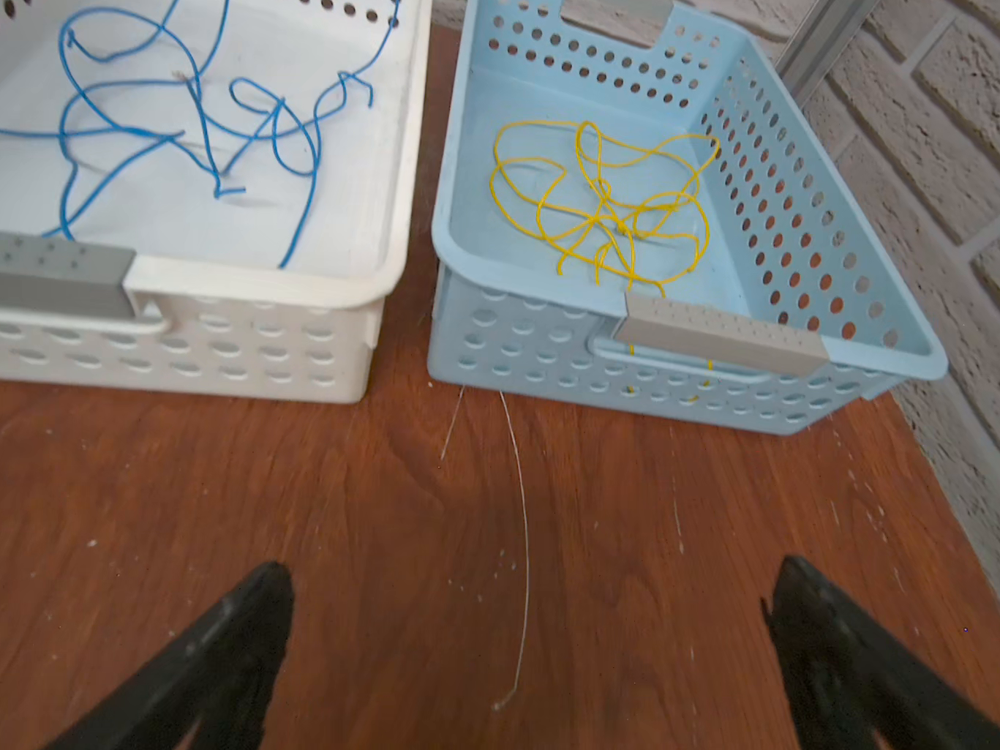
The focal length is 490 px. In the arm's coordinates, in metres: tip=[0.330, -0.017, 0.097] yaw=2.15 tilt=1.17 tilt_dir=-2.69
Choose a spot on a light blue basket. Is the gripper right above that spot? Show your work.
Light blue basket: at (540, 364)
Where the gripper would land: (453, 651)
Offset right in the picture: about 0.018 m
Offset up in the picture: about 0.086 m
Picture right, in the arm's axes = (cos(yaw), sin(yaw)) = (cos(2.15), sin(2.15)) = (-0.547, 0.837)
Picture up, in the arm's axes = (-sin(yaw), cos(yaw)) = (-0.837, -0.547)
Move = offset right * picture right + offset up * picture up = 0.018 * (-0.547, 0.837) + 0.086 * (-0.837, -0.547) = (-0.082, -0.032) m
Goal = tip + move = (0.330, -0.017) + (-0.082, -0.032) = (0.248, -0.049) m
Length of the move = sqrt((-0.082)^2 + (-0.032)^2) = 0.088 m
Lined up (within 0.02 m)? 0.088 >= 0.02, so no
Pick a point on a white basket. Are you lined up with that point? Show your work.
White basket: at (280, 348)
Where the gripper would land: (453, 651)
Offset right in the picture: about -0.072 m
Offset up in the picture: about 0.070 m
Picture right, in the arm's axes = (cos(yaw), sin(yaw)) = (cos(2.15), sin(2.15)) = (-0.547, 0.837)
Picture up, in the arm's axes = (-sin(yaw), cos(yaw)) = (-0.837, -0.547)
Move = offset right * picture right + offset up * picture up = -0.072 * (-0.547, 0.837) + 0.070 * (-0.837, -0.547) = (-0.019, -0.099) m
Goal = tip + move = (0.330, -0.017) + (-0.019, -0.099) = (0.311, -0.116) m
Length of the move = sqrt((-0.019)^2 + (-0.099)^2) = 0.101 m
Lined up (within 0.02 m)? 0.101 >= 0.02, so no
